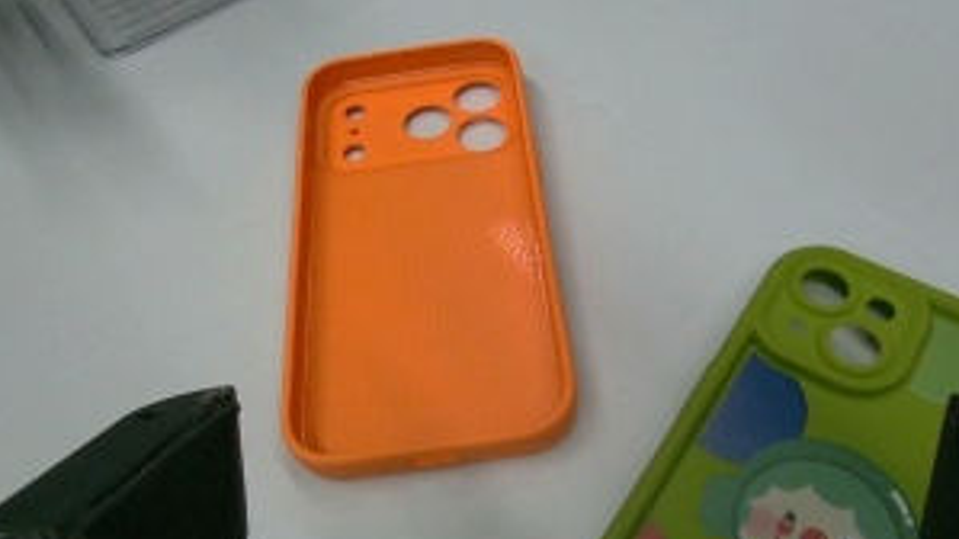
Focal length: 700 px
Can the hand, opened 30 mm, get around the orange phone case at column 428, row 251?
Answer:
no
Which sits closer to the camera, the green phone case at column 797, row 534 or the orange phone case at column 428, row 251, in this frame?
Answer:
The green phone case, by the look of it.
Find the distance between the orange phone case at column 428, row 251 and the green phone case at column 797, row 534. I need it in millimetres.
Answer:
I get 128 mm.
